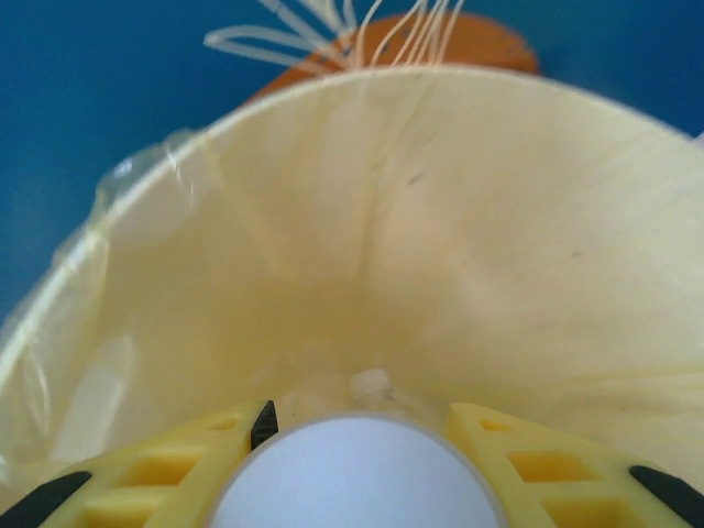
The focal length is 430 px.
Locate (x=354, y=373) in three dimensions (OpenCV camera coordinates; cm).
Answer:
(0.2, 8.7, 34.2)

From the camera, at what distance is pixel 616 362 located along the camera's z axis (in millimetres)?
214

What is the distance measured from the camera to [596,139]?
16.1cm

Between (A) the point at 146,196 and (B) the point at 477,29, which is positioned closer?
(A) the point at 146,196

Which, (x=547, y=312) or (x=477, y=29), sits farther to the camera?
(x=547, y=312)

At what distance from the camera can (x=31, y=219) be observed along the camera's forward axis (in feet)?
0.489

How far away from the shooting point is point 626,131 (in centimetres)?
15.8

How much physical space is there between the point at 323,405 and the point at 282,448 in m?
0.270

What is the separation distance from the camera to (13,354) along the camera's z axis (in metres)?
0.081

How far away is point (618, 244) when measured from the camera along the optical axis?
0.183 meters

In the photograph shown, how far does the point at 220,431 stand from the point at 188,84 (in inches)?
3.89

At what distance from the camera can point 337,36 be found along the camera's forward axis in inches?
4.97

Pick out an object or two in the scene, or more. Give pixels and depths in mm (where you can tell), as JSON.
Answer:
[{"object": "bin", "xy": [462, 220], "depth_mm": 202}, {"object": "clear bottle", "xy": [375, 387]}]

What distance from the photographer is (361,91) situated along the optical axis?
0.440 feet

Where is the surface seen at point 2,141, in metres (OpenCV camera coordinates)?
(-0.101, -0.035, 0.124)

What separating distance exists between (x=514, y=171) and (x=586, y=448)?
129 mm

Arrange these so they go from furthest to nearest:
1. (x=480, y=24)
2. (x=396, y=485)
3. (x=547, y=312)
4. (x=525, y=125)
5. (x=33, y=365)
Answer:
(x=547, y=312), (x=525, y=125), (x=480, y=24), (x=33, y=365), (x=396, y=485)

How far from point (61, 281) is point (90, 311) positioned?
0.016 metres
